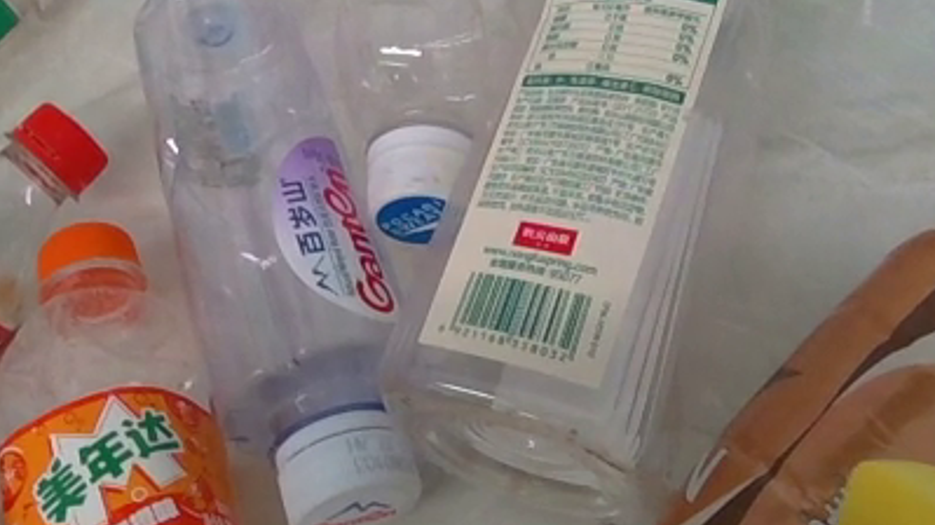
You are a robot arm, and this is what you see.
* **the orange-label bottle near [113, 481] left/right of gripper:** left
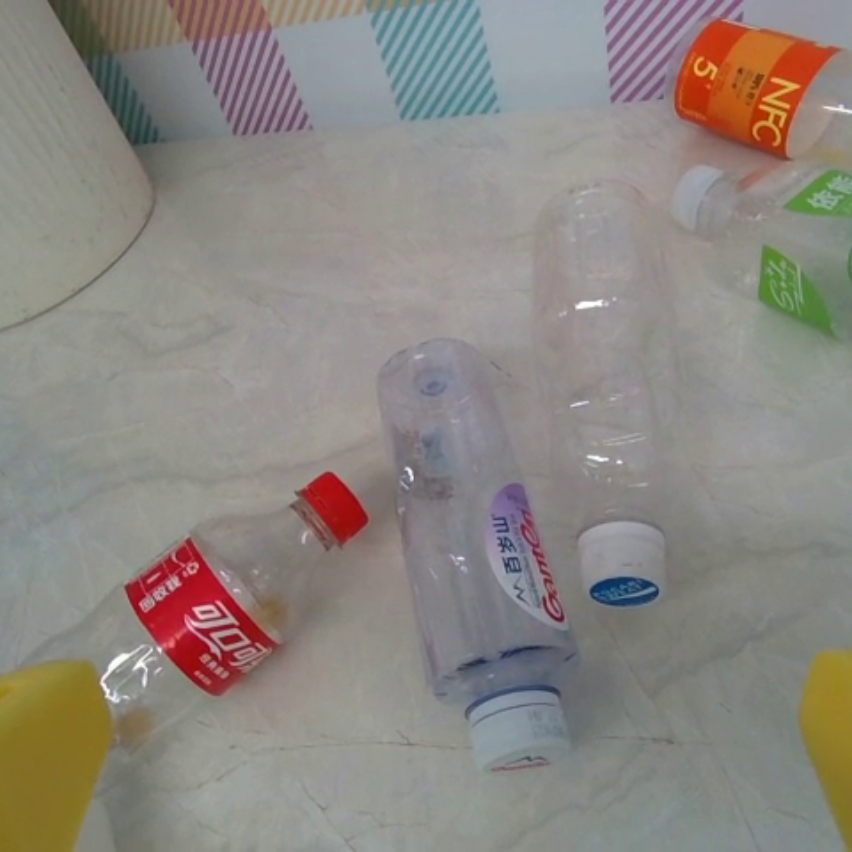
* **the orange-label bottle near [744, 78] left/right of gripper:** right
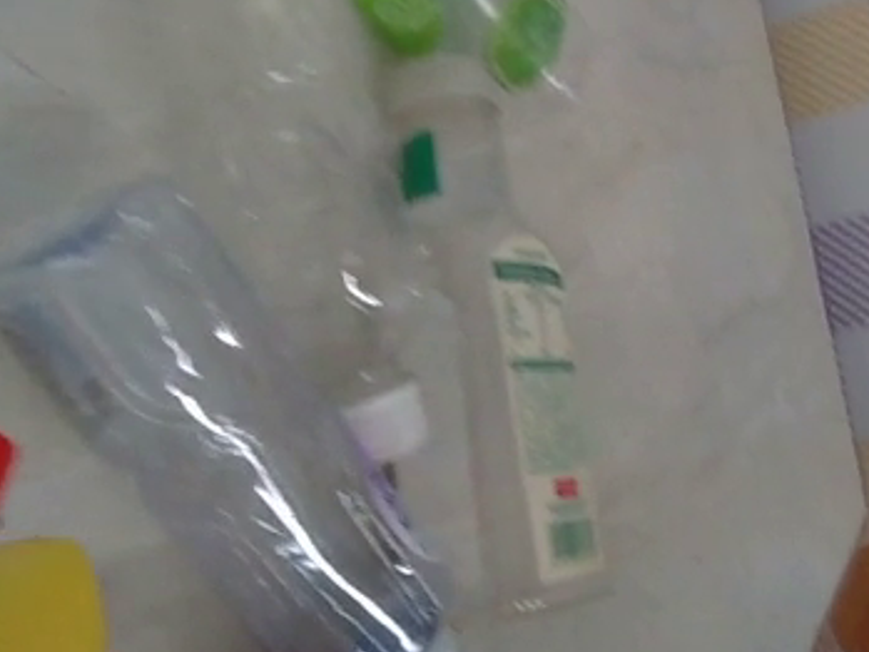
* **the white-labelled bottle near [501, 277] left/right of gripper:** left
